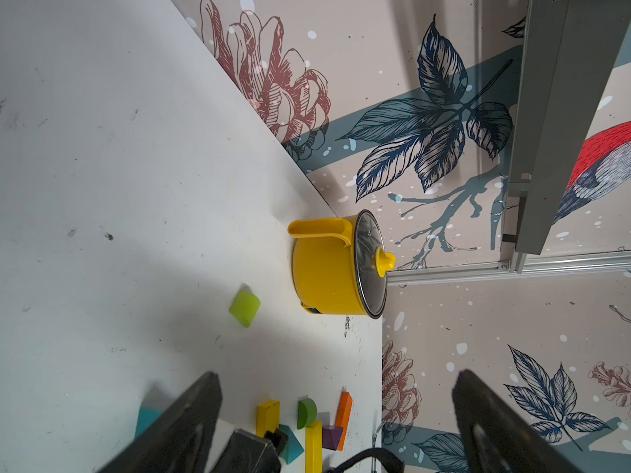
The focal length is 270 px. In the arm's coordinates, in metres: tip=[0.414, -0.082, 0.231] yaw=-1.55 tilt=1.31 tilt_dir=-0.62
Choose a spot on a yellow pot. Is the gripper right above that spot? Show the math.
Yellow pot: pixel (342, 260)
Where the gripper would land: (41, 370)
Offset right in the picture ≈ 0.254 m
Offset up in the picture ≈ 0.130 m
Picture right, in the arm's axes = (cos(yaw), sin(yaw)) = (cos(-1.55), sin(-1.55)) = (0.021, -1.000)
Picture up, in the arm's axes = (-sin(yaw), cos(yaw)) = (1.000, 0.021)
Move = offset right · picture right + offset up · picture up = 0.254 · (0.021, -1.000) + 0.130 · (1.000, 0.021) = (0.135, -0.251) m
New position = tip + move = (0.414, -0.082) + (0.135, -0.251) = (0.549, -0.333) m
Distance to move = √(0.135² + (-0.251)²) = 0.285 m
Lined up (within 0.02 m)? 0.285 ≥ 0.02, so no
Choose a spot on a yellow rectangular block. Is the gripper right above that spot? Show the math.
Yellow rectangular block: pixel (268, 411)
Where the gripper would land: (41, 370)
Offset right in the picture ≈ 0.228 m
Offset up in the picture ≈ -0.053 m
Picture right, in the arm's axes = (cos(yaw), sin(yaw)) = (cos(-1.55), sin(-1.55)) = (0.021, -1.000)
Picture up, in the arm's axes = (-sin(yaw), cos(yaw)) = (1.000, 0.021)
Move = offset right · picture right + offset up · picture up = 0.228 · (0.021, -1.000) + (-0.053) · (1.000, 0.021) = (-0.048, -0.229) m
New position = tip + move = (0.414, -0.082) + (-0.048, -0.229) = (0.366, -0.311) m
Distance to move = √((-0.048)² + (-0.229)²) = 0.234 m
Lined up (within 0.02 m)? 0.234 ≥ 0.02, so no
